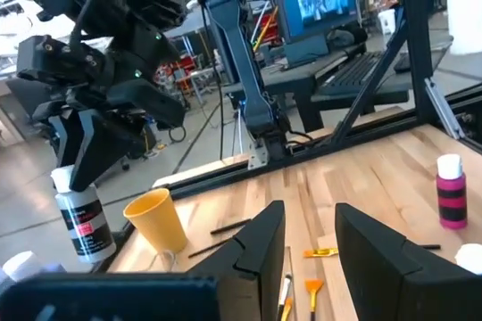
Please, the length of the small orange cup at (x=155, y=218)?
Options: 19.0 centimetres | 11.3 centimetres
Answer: 11.3 centimetres
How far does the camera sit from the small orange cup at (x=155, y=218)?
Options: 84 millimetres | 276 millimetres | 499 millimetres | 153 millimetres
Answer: 499 millimetres
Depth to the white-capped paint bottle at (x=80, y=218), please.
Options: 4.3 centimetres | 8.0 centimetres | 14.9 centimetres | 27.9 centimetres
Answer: 27.9 centimetres
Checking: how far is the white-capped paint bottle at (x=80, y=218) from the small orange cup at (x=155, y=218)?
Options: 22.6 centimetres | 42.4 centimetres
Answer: 22.6 centimetres
